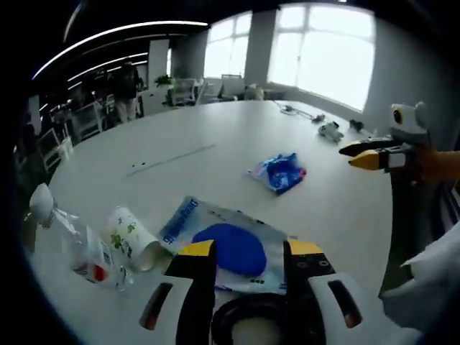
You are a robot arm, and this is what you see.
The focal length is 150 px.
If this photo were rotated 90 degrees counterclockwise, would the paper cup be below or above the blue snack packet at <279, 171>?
below
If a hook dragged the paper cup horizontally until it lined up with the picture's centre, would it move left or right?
right
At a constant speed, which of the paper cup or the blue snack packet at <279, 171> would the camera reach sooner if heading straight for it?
the paper cup
